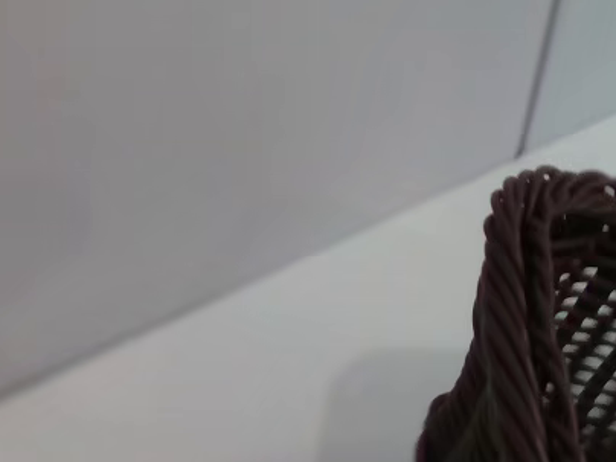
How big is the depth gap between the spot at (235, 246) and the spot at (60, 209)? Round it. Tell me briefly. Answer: Close to 7 cm.
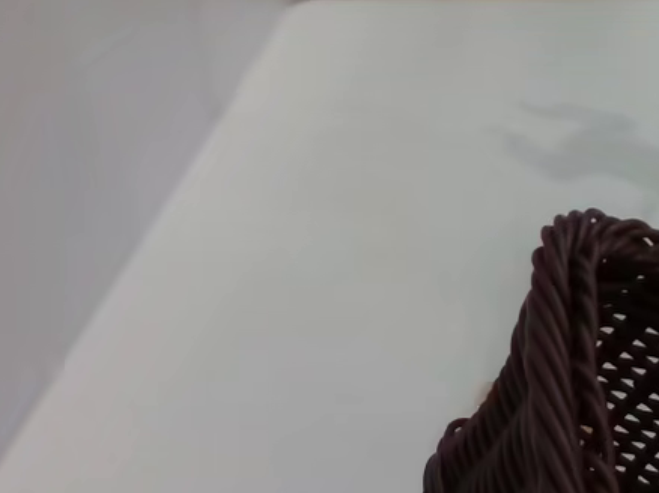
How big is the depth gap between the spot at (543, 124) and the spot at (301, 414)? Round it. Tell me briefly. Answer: Close to 20 cm.
